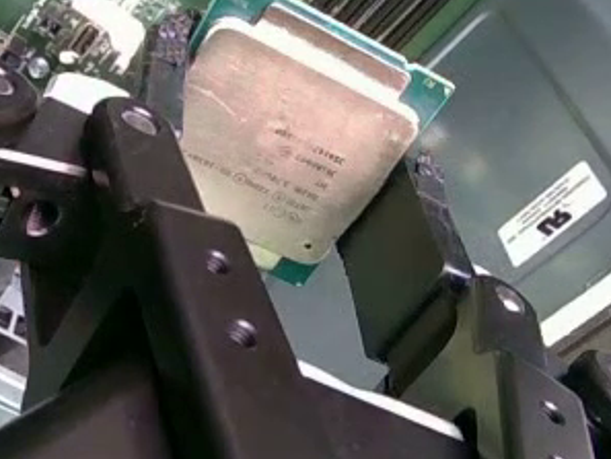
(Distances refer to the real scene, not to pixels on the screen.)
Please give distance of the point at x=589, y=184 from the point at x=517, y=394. 13 cm
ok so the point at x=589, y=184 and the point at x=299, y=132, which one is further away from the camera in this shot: the point at x=589, y=184
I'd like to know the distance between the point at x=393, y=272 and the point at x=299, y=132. 3 cm
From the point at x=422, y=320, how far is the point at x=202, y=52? 6 cm
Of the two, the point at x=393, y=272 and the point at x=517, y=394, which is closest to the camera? the point at x=517, y=394
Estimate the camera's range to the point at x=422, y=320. 13 cm
